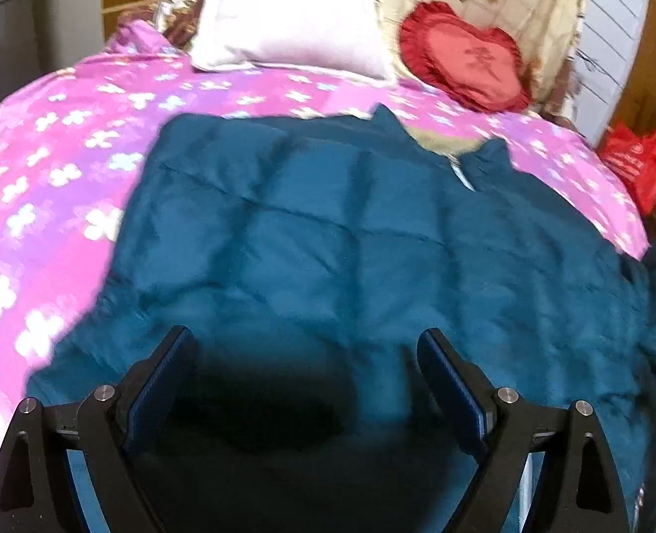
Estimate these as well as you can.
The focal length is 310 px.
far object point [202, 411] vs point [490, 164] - point [490, 164]
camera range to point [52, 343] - 0.127 m
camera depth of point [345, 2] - 0.478 m
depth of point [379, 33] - 0.535 m
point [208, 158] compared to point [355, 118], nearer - point [208, 158]
